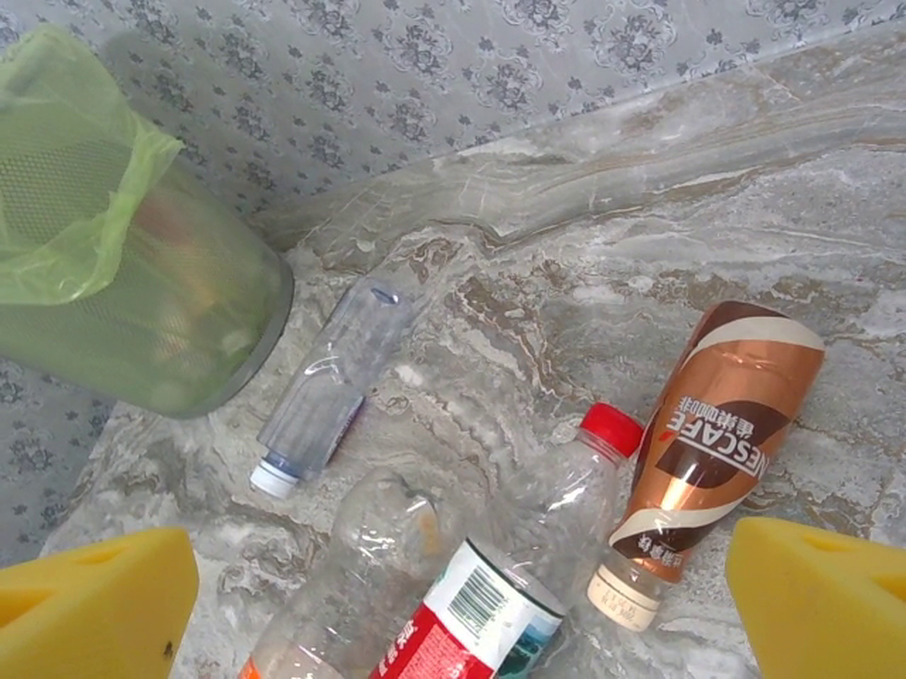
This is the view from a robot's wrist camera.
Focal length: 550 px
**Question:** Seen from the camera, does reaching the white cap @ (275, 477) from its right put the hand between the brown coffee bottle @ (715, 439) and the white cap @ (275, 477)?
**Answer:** yes

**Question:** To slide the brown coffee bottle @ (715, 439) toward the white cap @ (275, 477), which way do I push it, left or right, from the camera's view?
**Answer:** left

